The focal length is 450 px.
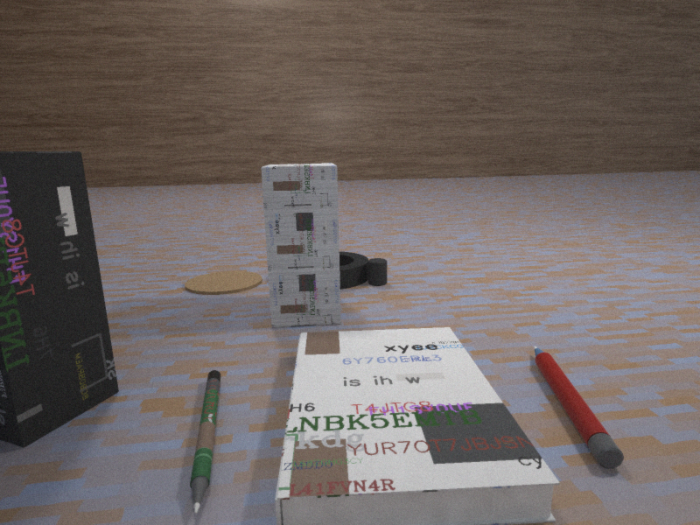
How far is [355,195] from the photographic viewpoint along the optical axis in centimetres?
174.8

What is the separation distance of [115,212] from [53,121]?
4.935 ft

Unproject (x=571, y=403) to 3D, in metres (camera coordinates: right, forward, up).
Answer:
(0.134, 0.270, -0.086)

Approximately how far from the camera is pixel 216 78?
2480mm

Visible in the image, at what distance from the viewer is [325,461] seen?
0.690ft

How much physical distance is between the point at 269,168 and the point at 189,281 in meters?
0.26

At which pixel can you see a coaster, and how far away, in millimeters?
(223, 283), 567 millimeters

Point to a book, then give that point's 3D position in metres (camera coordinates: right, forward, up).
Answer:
(403, 437), at (0.027, 0.227, -0.089)

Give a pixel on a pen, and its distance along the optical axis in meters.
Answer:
(206, 440), 0.246 meters

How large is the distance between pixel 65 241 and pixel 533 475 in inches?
11.23

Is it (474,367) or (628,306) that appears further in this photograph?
(628,306)

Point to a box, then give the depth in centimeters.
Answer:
(302, 243), 41.0 centimeters

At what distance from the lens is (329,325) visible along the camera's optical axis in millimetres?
430

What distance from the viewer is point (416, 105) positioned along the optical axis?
105.01 inches

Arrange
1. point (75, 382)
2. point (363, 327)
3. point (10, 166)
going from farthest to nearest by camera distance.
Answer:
point (363, 327)
point (75, 382)
point (10, 166)

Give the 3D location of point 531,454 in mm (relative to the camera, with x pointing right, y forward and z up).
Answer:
(86, 212, -91)

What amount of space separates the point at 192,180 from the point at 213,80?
1.854ft

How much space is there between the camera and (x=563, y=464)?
0.772 ft

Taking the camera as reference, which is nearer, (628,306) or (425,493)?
(425,493)

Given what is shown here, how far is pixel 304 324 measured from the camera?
0.43 m

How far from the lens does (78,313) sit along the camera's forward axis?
0.925 ft
